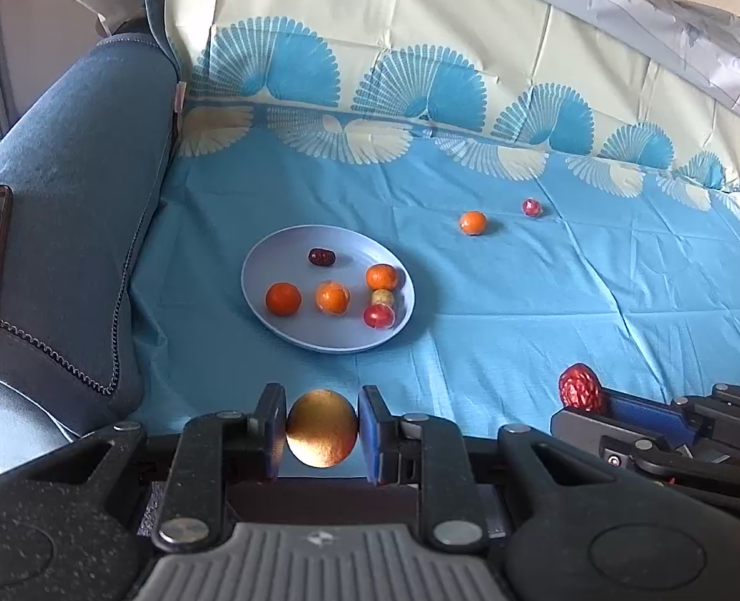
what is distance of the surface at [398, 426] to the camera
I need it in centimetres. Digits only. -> 10.9
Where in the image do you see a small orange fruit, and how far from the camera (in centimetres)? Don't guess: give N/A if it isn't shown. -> [322, 436], 12.7 cm
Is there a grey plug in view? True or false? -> False
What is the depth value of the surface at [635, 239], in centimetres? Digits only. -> 77.7
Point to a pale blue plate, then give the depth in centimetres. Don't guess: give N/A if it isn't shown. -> [275, 329], 45.4 cm
